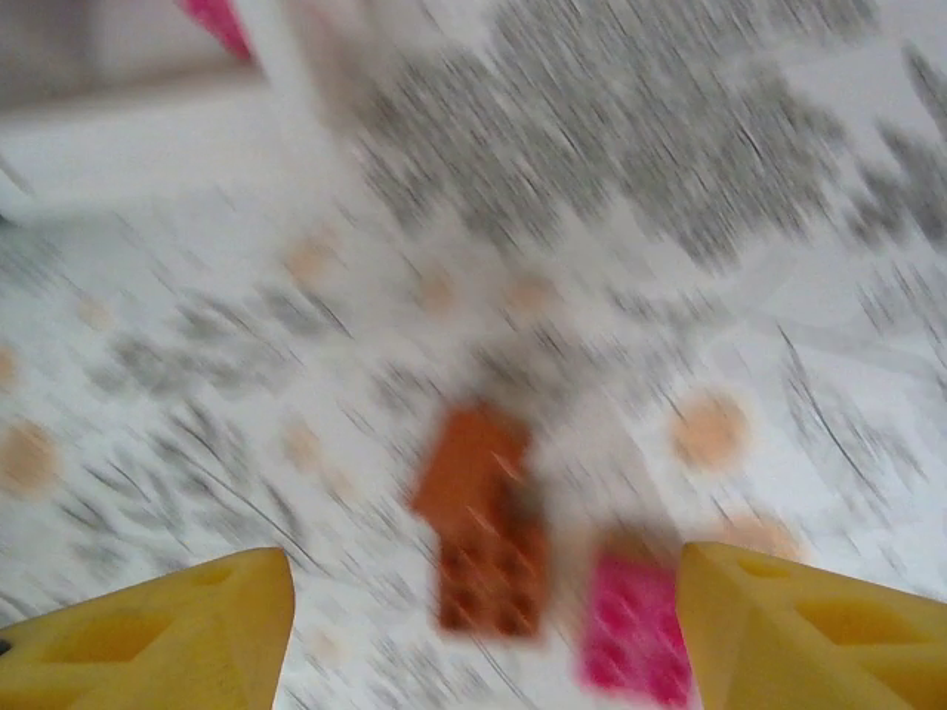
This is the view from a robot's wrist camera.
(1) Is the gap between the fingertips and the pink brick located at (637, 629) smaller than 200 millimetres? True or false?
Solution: true
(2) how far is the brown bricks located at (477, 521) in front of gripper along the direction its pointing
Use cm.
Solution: 4.8
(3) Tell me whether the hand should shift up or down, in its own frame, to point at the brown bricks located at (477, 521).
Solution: down
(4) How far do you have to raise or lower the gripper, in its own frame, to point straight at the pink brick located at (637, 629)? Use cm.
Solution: 5.6 down
